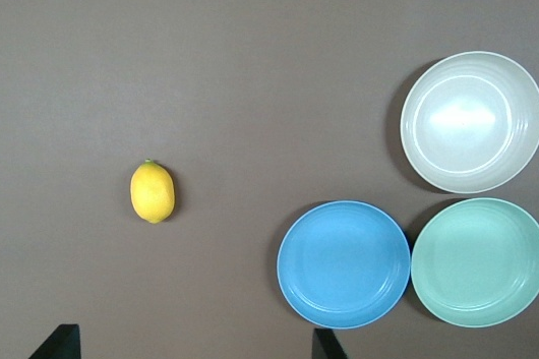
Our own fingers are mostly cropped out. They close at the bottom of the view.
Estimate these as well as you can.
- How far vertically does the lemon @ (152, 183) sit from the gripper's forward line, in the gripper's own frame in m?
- Up 0.049 m.
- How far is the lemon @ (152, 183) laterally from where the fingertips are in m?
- Left 0.088 m.
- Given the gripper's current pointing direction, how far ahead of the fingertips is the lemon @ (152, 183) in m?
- 0.393 m.
